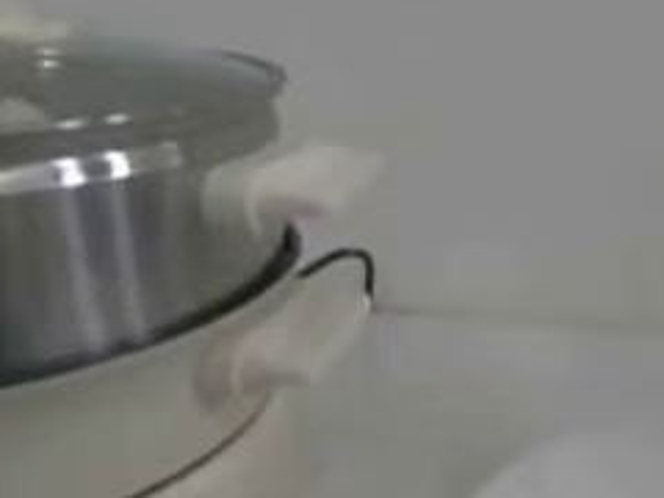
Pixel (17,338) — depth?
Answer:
28.4 centimeters
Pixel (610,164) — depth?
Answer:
65.5 centimeters
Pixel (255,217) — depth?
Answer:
32.0 centimeters
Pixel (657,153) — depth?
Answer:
64.3 centimeters
